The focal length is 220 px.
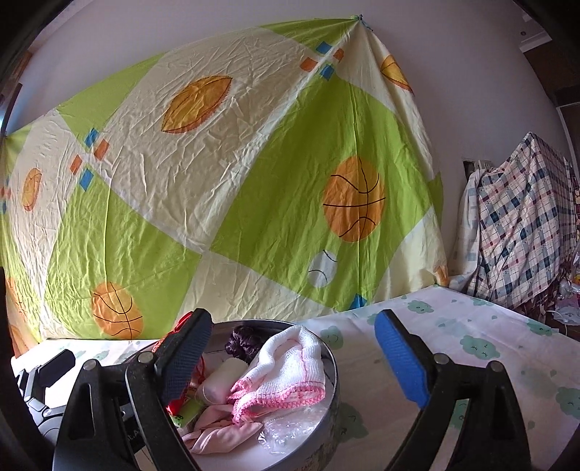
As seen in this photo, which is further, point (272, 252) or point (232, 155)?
point (272, 252)

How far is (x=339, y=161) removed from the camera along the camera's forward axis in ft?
1.318

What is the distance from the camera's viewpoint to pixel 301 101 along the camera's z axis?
36.0 centimetres

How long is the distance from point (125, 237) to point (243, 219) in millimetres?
237

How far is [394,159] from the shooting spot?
40.1cm

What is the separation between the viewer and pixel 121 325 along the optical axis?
1.203 ft

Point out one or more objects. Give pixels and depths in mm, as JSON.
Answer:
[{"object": "white cloth", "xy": [286, 366], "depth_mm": 188}, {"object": "tin", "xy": [334, 401], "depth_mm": 139}]

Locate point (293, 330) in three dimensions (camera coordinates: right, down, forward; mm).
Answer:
(1, 88, 230)

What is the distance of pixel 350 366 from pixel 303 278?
0.652 ft

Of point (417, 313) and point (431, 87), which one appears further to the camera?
point (431, 87)

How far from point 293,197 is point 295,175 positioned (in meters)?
0.042

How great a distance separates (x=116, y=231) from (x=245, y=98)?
1.171 feet

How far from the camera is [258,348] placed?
0.934 feet

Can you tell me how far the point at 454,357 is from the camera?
0.207 meters

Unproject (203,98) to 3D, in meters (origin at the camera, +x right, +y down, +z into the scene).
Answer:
(-0.173, -0.293, 0.333)

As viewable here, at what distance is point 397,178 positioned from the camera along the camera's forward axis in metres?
0.408

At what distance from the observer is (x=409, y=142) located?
1.271 ft

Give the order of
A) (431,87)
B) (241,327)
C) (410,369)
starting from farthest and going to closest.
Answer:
1. (431,87)
2. (241,327)
3. (410,369)
